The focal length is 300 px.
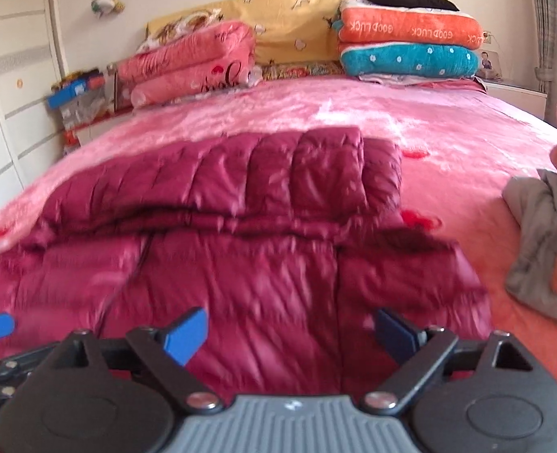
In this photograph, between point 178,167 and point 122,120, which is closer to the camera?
point 178,167

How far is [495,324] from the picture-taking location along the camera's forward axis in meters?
0.163

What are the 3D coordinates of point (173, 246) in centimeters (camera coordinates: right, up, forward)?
(-8.5, -1.5, 23.4)

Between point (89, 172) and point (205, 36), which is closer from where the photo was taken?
point (89, 172)

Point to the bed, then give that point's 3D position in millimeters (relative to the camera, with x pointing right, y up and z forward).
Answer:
(314, 114), at (81, 260, 659)

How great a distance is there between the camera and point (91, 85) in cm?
157.0

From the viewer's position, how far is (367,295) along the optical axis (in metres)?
0.167

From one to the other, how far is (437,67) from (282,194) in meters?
1.252

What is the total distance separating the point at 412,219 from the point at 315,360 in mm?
188

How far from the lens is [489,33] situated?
1261 millimetres

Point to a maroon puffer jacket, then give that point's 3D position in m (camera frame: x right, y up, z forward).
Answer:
(253, 240), at (-0.019, -0.010, 0.228)

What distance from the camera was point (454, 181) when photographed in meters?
0.334

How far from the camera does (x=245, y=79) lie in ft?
3.995

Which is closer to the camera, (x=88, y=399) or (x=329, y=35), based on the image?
(x=88, y=399)

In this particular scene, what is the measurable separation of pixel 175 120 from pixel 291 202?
87.2cm

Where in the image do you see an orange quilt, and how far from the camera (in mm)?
(407,31), 990 mm

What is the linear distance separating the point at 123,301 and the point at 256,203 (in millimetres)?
129

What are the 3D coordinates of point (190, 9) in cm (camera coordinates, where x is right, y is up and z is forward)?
(-54.6, 130.5, 141.5)

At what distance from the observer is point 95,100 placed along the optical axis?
160.8 centimetres

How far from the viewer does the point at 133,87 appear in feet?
4.112
